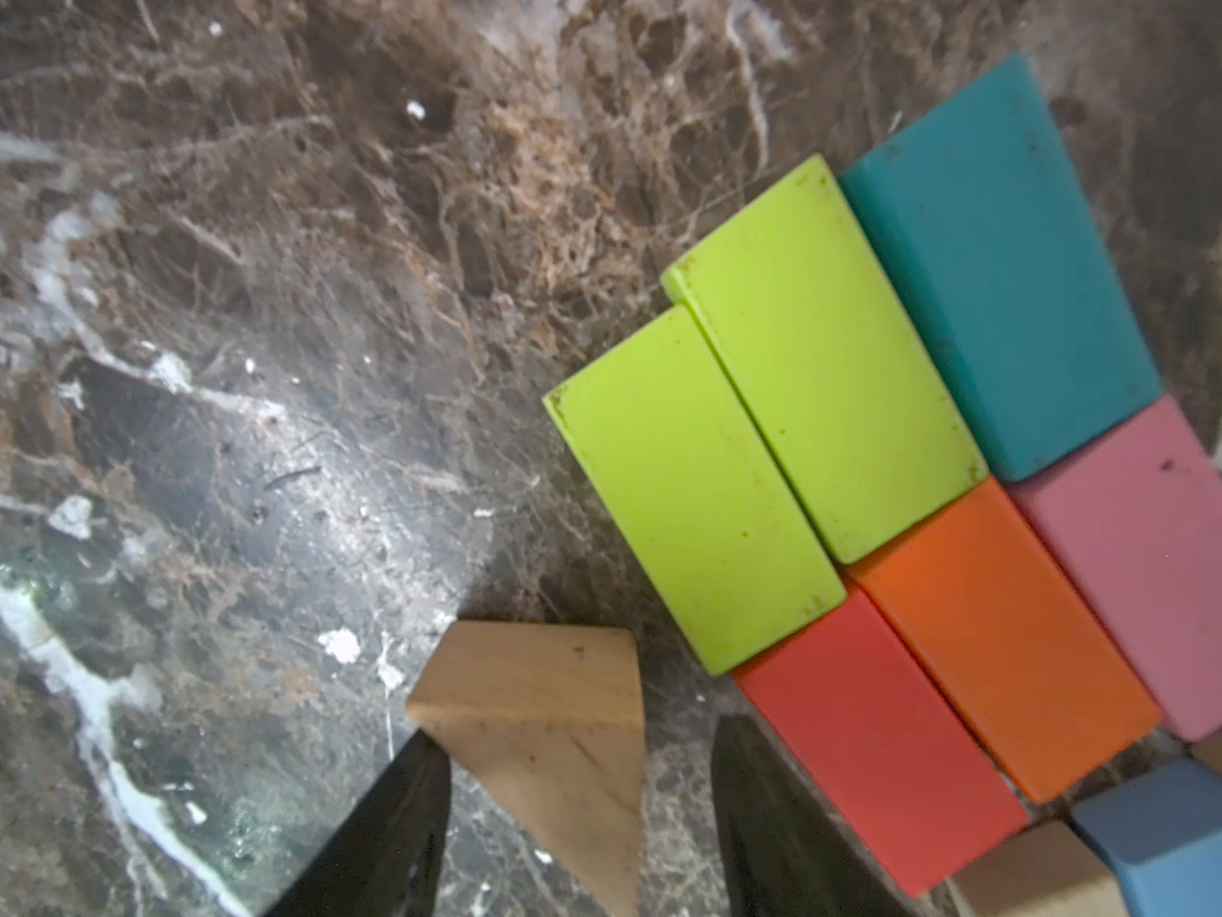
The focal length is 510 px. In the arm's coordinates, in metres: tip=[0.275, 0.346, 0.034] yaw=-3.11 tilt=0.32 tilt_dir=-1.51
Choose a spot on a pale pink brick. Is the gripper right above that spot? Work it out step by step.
Pale pink brick: pixel (1163, 572)
Spot straight below the gripper: (587, 748)
Error right in the image ≈ 0.105 m
Error up in the image ≈ 0.032 m
Image right, in the arm's axes = (cos(yaw), sin(yaw)) = (cos(-3.11), sin(-3.11)) = (-1.000, -0.032)
Image up, in the arm's axes = (-sin(yaw), cos(yaw)) = (0.032, -1.000)
Move = error right × image right + error up × image up = 0.105 × (-1.000, -0.032) + 0.032 × (0.032, -1.000) = (-0.104, -0.035) m
Goal = tip + move = (0.275, 0.346) + (-0.104, -0.035) = (0.171, 0.311) m
Distance to move = √((-0.104)² + (-0.035)²) = 0.110 m
Lined up (within 0.02 m)? 0.110 ≥ 0.02, so no
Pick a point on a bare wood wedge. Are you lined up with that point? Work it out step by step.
Bare wood wedge: pixel (544, 715)
Spot straight below the gripper: (587, 748)
Error right in the image ≈ -0.008 m
Error up in the image ≈ 0.011 m
Image right, in the arm's axes = (cos(yaw), sin(yaw)) = (cos(-3.11), sin(-3.11)) = (-1.000, -0.032)
Image up, in the arm's axes = (-sin(yaw), cos(yaw)) = (0.032, -1.000)
Move = error right × image right + error up × image up = -0.008 × (-1.000, -0.032) + 0.011 × (0.032, -1.000) = (0.008, -0.011) m
Goal = tip + move = (0.275, 0.346) + (0.008, -0.011) = (0.283, 0.335) m
Distance to move = √(0.008² + (-0.011)²) = 0.014 m
Lined up (within 0.02 m)? 0.014 < 0.02, so yes
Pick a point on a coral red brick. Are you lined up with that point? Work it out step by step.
Coral red brick: pixel (877, 739)
Spot straight below the gripper: (587, 748)
Error right in the image ≈ 0.057 m
Error up in the image ≈ -0.001 m
Image right, in the arm's axes = (cos(yaw), sin(yaw)) = (cos(-3.11), sin(-3.11)) = (-1.000, -0.032)
Image up, in the arm's axes = (-sin(yaw), cos(yaw)) = (0.032, -1.000)
Move = error right × image right + error up × image up = 0.057 × (-1.000, -0.032) + (-0.001) × (0.032, -1.000) = (-0.057, -0.001) m
Goal = tip + move = (0.275, 0.346) + (-0.057, -0.001) = (0.218, 0.345) m
Distance to move = √((-0.057)² + (-0.001)²) = 0.057 m
Lined up (within 0.02 m)? 0.057 ≥ 0.02, so no
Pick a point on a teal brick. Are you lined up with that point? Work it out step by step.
Teal brick: pixel (997, 263)
Spot straight below the gripper: (587, 748)
Error right in the image ≈ 0.068 m
Error up in the image ≈ 0.082 m
Image right, in the arm's axes = (cos(yaw), sin(yaw)) = (cos(-3.11), sin(-3.11)) = (-1.000, -0.032)
Image up, in the arm's axes = (-sin(yaw), cos(yaw)) = (0.032, -1.000)
Move = error right × image right + error up × image up = 0.068 × (-1.000, -0.032) + 0.082 × (0.032, -1.000) = (-0.065, -0.084) m
Goal = tip + move = (0.275, 0.346) + (-0.065, -0.084) = (0.210, 0.262) m
Distance to move = √((-0.065)² + (-0.084)²) = 0.106 m
Lined up (within 0.02 m)? 0.106 ≥ 0.02, so no
